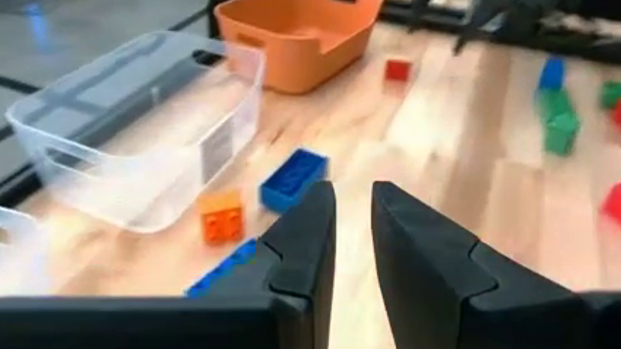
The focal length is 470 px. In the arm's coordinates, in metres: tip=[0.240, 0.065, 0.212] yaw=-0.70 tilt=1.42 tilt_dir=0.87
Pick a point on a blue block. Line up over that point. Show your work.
Blue block: pixel (304, 170)
Going straight down, the gripper lands: below the image
Error right in the image ≈ -0.006 m
Error up in the image ≈ 0.256 m
Image right, in the arm's axes = (cos(yaw), sin(yaw)) = (cos(-0.70), sin(-0.70)) = (0.765, -0.644)
Image up, in the arm's axes = (-sin(yaw), cos(yaw)) = (0.644, 0.765)
Move = error right × image right + error up × image up = -0.006 × (0.765, -0.644) + 0.256 × (0.644, 0.765) = (0.160, 0.200) m
Goal = tip + move = (0.240, 0.065) + (0.160, 0.200) = (0.400, 0.265) m
Distance to move = √(0.160² + 0.200²) = 0.256 m
Lined up to begin with (within 0.02 m)? 0.256 ≥ 0.02, so no
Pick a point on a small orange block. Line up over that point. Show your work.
Small orange block: pixel (219, 205)
Going straight down, the gripper lands: below the image
Error right in the image ≈ -0.071 m
Error up in the image ≈ 0.196 m
Image right, in the arm's axes = (cos(yaw), sin(yaw)) = (cos(-0.70), sin(-0.70)) = (0.765, -0.644)
Image up, in the arm's axes = (-sin(yaw), cos(yaw)) = (0.644, 0.765)
Move = error right × image right + error up × image up = -0.071 × (0.765, -0.644) + 0.196 × (0.644, 0.765) = (0.072, 0.196) m
Goal = tip + move = (0.240, 0.065) + (0.072, 0.196) = (0.312, 0.261) m
Distance to move = √(0.072² + 0.196²) = 0.209 m
Lined up to begin with (within 0.02 m)? 0.209 ≥ 0.02, so no
